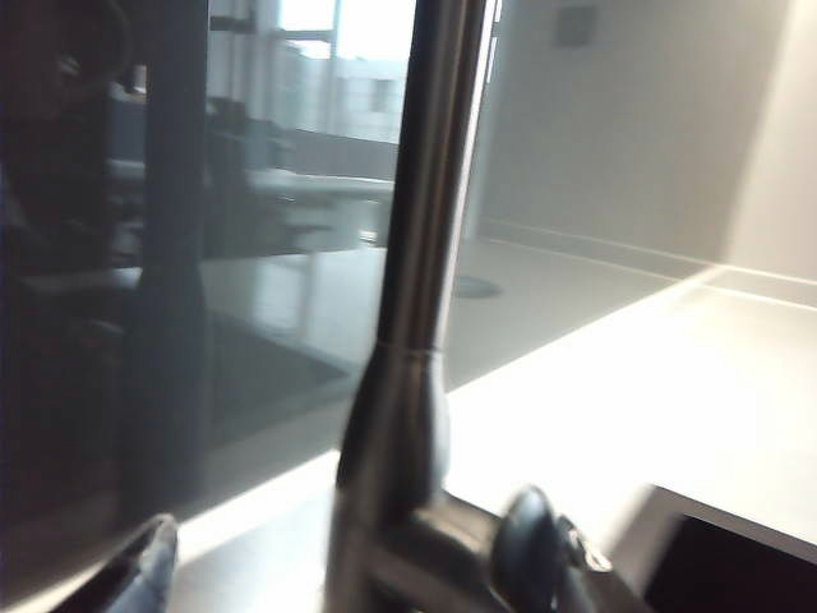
| fingertips → the faucet | 9.0 cm |
